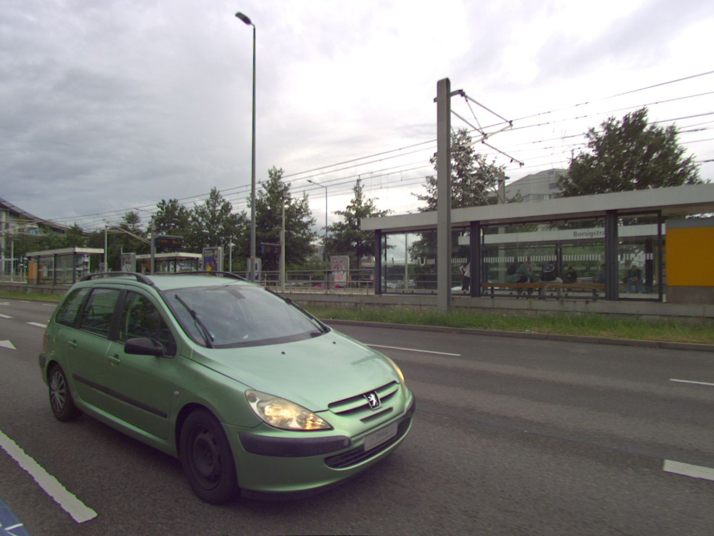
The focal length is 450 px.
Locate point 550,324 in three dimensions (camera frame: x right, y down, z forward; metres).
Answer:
(4.59, 1.32, 10.95)

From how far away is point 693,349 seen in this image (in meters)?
8.53

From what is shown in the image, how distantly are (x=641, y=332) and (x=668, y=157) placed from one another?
25978 mm

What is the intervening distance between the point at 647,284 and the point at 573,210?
2.46 meters

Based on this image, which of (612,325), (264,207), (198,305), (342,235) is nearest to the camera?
(198,305)

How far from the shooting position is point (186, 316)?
5.13 meters

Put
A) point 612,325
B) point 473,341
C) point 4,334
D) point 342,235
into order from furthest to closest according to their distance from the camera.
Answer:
1. point 342,235
2. point 4,334
3. point 612,325
4. point 473,341

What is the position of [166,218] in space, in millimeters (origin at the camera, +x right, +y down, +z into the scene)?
(-28235, -7111, 64296)

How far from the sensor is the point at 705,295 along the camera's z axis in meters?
10.7

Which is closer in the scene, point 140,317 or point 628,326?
point 140,317

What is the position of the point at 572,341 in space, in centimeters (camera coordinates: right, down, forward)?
(458, 151, 979)

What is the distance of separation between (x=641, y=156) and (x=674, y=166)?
4422 mm

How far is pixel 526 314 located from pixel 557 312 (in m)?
0.77

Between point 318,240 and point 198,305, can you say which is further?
point 318,240

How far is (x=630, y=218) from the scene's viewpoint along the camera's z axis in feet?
38.1

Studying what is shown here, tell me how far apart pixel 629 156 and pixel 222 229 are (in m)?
47.5

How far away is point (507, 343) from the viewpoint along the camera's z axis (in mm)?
9561

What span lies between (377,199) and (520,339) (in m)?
36.4

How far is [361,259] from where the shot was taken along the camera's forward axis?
149 ft

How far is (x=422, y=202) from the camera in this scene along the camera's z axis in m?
38.4

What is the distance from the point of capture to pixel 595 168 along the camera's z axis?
102 ft

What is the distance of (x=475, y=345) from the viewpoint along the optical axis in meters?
9.46

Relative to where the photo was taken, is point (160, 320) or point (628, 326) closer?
point (160, 320)
